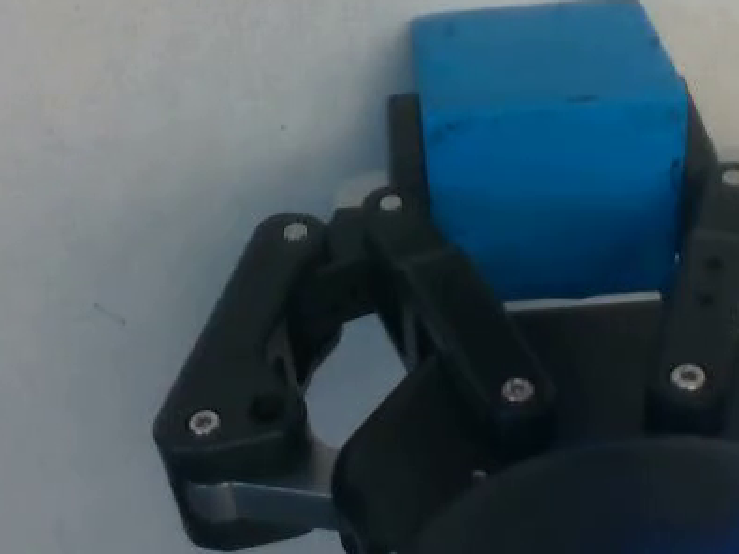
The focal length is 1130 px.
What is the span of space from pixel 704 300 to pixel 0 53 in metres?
0.17

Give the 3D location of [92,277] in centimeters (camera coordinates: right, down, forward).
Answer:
(-7.0, 0.0, 29.0)

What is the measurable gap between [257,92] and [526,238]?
86mm

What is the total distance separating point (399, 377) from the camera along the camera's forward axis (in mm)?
313

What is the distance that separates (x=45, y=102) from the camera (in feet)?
0.86

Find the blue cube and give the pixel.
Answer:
(550,141)

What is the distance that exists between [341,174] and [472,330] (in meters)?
0.13

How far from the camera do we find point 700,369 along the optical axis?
13.6 cm

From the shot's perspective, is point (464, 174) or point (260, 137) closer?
point (464, 174)

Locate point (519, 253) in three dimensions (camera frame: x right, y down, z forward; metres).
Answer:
(0.027, -0.004, 0.206)

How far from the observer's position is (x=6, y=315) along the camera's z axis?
11.67 inches

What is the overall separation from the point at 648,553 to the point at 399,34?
0.545ft

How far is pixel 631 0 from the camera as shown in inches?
9.25

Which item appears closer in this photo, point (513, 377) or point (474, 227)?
point (513, 377)

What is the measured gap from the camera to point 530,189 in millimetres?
199

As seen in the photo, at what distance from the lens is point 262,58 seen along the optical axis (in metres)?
0.26

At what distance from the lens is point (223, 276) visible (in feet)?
0.95

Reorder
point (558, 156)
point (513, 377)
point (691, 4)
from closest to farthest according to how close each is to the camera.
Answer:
point (513, 377) → point (558, 156) → point (691, 4)
